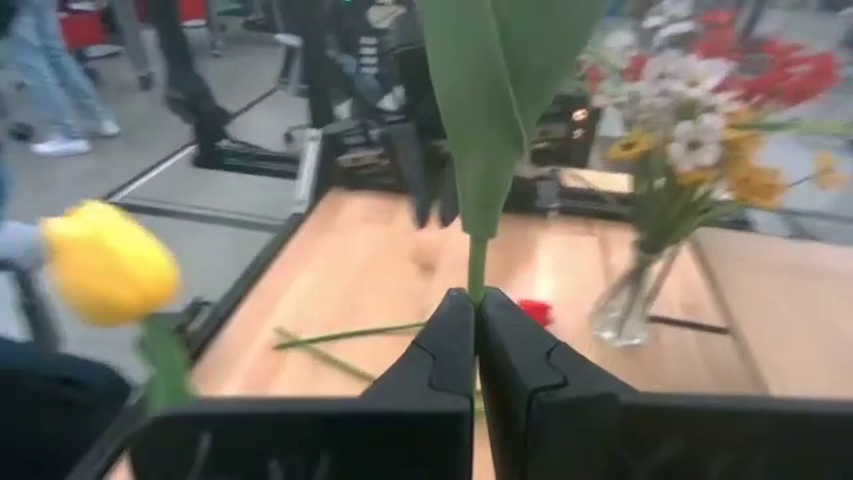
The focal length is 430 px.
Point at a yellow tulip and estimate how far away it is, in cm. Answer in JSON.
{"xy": [111, 262], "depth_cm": 14.7}
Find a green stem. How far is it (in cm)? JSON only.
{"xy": [353, 334], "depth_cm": 51.1}
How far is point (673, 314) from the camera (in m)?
0.56
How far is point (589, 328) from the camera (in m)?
0.53
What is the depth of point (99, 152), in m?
2.60
